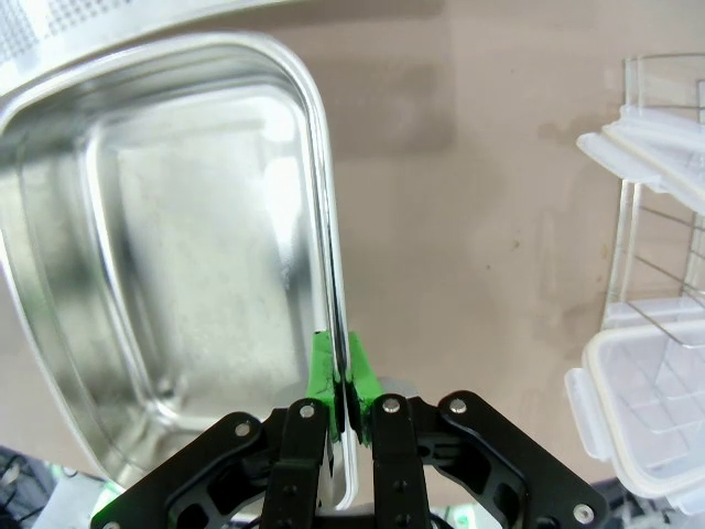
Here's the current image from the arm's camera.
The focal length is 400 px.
the empty container located at (188,220) distance from lens	0.28 meters
pixel (143,376) z distance from camera	0.33 meters
lens-to-pixel (40,420) distance	0.39 meters
camera range to pixel (639,365)	0.23 meters
depth diff pixel (543,67) - pixel (614,149)	0.05 meters
pixel (288,349) camera depth	0.31 meters
